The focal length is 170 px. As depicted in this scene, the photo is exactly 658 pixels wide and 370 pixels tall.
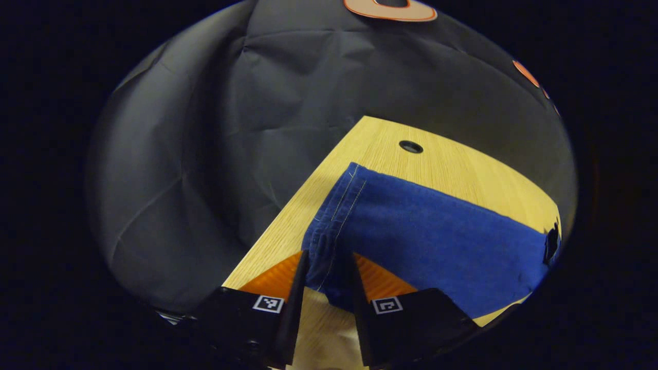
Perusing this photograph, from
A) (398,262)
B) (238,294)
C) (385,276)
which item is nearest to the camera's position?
(238,294)

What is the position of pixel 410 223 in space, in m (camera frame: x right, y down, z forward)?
(0.085, 0.042, 0.151)

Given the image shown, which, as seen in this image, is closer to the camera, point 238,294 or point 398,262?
point 238,294

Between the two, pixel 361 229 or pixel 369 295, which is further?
pixel 361 229

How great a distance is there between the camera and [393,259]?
0.432 ft

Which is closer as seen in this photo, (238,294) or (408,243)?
(238,294)

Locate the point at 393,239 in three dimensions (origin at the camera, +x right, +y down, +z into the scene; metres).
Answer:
(0.062, 0.057, 0.143)

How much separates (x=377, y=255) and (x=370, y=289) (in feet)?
0.201

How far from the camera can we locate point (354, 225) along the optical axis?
0.502ft

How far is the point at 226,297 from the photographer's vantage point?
0.056 m

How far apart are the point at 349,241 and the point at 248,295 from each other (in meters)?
0.102

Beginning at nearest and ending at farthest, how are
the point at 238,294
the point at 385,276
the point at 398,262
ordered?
the point at 238,294, the point at 385,276, the point at 398,262

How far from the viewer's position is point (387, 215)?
0.159 meters

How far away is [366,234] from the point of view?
0.486ft

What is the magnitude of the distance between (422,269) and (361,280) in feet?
0.260

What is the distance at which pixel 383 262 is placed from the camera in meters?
0.131

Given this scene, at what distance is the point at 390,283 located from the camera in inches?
3.18

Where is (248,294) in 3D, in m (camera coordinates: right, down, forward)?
(-0.044, 0.066, 0.064)

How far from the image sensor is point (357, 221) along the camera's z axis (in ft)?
0.512

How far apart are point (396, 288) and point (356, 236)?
0.074m

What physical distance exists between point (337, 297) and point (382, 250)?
0.064 m

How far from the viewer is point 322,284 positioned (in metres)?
0.117
